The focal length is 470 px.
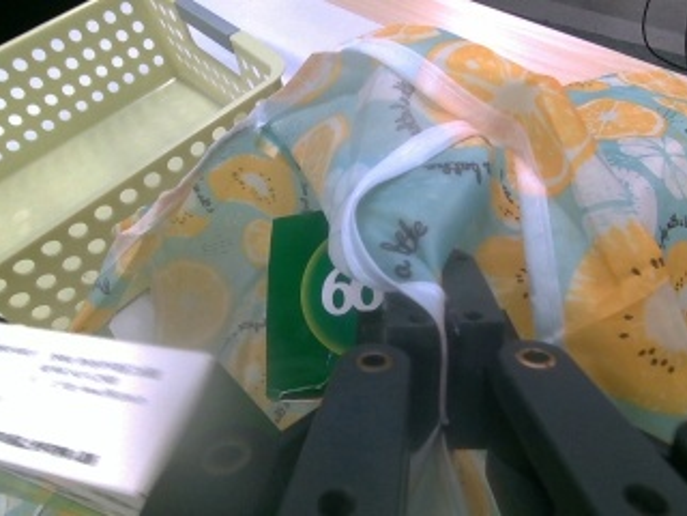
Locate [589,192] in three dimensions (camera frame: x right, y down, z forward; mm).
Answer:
(57, -15, 104)

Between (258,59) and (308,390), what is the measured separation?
0.209m

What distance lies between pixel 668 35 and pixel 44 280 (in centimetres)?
162.0

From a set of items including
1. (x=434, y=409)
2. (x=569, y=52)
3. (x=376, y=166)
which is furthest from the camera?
(x=569, y=52)

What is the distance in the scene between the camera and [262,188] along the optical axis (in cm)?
19.4

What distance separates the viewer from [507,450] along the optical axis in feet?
0.218

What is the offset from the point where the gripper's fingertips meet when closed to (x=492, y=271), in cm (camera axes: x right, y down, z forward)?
(2.0, -0.3, 0.7)

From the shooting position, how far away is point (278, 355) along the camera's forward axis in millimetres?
176

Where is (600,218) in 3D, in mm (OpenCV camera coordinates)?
(59, -9, 102)

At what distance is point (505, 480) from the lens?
67 millimetres

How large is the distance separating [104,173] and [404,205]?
1.150ft

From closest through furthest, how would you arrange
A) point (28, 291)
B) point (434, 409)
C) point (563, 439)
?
point (563, 439)
point (434, 409)
point (28, 291)

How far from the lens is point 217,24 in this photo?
1.026 ft

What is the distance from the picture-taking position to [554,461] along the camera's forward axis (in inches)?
1.97

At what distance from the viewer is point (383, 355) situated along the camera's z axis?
0.234 ft

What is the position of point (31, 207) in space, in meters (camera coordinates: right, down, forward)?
(-0.238, -0.039, 0.377)

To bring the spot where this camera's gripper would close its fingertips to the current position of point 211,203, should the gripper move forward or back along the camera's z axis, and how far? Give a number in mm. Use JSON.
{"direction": "forward", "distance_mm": 88}

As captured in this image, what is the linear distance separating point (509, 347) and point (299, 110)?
12.8 centimetres

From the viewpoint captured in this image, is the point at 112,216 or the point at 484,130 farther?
the point at 112,216

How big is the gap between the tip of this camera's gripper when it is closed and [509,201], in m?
0.031

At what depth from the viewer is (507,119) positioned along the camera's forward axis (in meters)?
0.122

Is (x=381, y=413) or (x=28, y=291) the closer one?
(x=381, y=413)

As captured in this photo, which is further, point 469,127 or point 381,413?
point 469,127

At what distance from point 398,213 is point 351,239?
12 mm

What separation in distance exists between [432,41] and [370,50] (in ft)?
0.067

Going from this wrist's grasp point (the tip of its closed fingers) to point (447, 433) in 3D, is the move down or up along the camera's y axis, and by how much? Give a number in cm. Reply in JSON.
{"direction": "down", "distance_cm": 2.4}

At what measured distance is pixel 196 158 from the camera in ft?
0.890
